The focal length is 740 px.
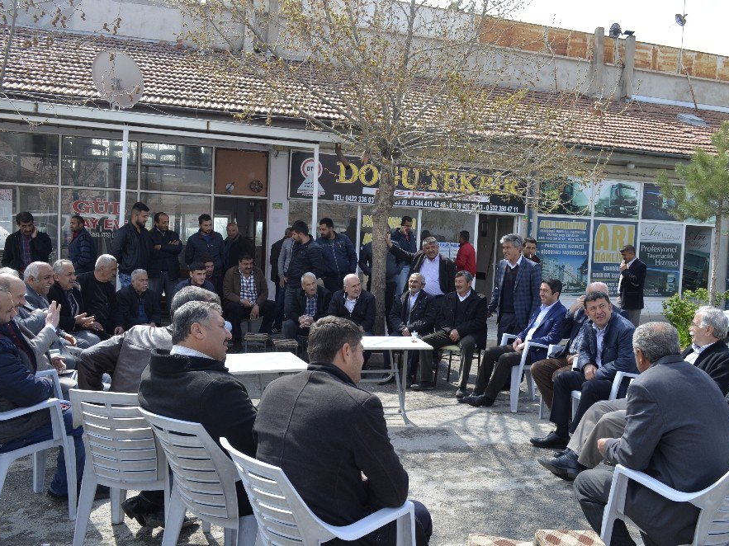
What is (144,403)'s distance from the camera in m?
3.75

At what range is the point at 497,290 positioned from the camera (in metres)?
9.15

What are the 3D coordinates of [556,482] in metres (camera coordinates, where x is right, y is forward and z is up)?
(1.41, 5.46, -1.55)

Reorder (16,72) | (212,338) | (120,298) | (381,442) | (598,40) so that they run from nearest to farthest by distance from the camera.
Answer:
(381,442), (212,338), (120,298), (16,72), (598,40)

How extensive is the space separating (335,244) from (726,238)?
11220mm

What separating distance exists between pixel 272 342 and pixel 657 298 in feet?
37.5

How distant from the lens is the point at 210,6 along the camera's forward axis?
9800mm

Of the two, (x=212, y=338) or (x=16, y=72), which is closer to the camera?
(x=212, y=338)

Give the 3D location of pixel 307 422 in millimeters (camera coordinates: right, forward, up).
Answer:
(-230, 3001, -604)

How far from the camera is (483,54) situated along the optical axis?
11.2 m

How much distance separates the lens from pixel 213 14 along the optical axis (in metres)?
9.79

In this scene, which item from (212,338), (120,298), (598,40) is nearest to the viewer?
(212,338)

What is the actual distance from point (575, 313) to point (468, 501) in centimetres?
310

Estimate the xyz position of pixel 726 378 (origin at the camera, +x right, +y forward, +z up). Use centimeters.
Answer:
(259, 527, -75)

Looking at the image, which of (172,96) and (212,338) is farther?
(172,96)

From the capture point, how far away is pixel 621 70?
792 inches

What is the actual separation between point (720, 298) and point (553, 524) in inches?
421

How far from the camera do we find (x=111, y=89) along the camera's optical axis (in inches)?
389

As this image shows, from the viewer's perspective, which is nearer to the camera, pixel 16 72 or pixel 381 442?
pixel 381 442

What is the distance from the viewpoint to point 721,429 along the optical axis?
11.7ft

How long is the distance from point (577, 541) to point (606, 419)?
52.7 inches

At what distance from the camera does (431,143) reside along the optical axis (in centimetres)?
1002

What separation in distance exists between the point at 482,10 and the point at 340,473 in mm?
8200
